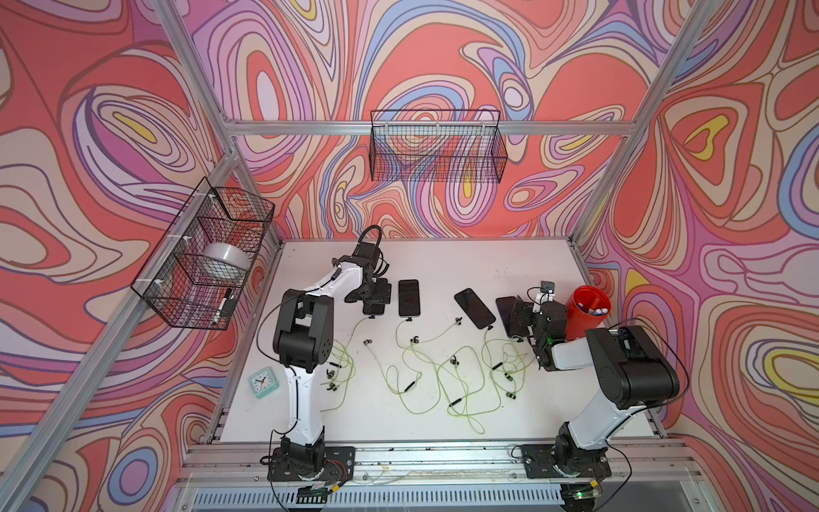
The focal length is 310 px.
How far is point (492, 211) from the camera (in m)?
1.17
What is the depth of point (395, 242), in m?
1.27
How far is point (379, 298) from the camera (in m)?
0.91
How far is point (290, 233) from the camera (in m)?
1.24
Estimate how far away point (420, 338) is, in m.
0.96
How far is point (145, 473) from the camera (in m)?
0.65
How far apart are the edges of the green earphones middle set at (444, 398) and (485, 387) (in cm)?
12.1
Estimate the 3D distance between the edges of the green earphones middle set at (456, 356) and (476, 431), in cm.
19.9
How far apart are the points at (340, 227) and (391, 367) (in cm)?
61.4
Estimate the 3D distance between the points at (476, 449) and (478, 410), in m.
0.09
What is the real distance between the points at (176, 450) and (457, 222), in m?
1.06
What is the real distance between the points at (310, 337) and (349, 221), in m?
0.72
